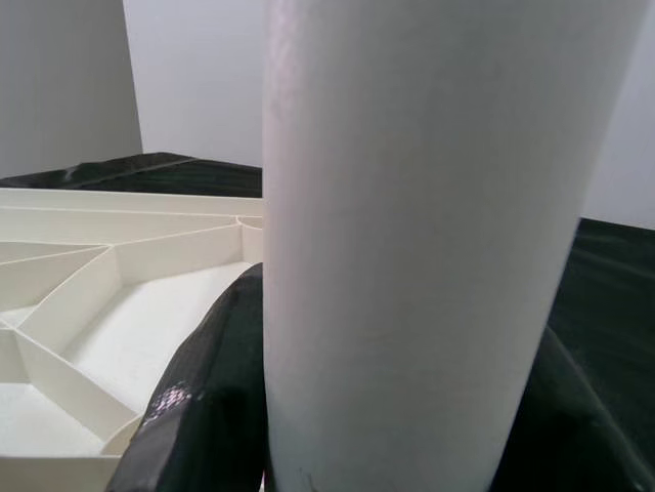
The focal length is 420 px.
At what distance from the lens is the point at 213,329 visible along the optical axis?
0.210 ft

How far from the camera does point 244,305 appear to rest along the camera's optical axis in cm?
6.7

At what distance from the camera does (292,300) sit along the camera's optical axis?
53 millimetres

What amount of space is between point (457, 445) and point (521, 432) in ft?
0.036

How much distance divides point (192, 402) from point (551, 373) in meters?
0.050

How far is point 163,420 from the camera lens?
0.054 m

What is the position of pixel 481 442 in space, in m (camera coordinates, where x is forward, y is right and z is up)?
(0.055, 0.021, -0.027)

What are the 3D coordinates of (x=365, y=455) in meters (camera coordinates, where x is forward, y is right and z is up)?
(0.054, 0.006, -0.028)

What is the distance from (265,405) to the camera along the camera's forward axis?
6.0cm

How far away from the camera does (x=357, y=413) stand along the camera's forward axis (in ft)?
0.171

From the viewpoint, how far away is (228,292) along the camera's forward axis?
0.072 m

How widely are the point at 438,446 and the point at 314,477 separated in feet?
0.058

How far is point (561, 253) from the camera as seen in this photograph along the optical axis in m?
0.056

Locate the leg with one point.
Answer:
(410, 205)
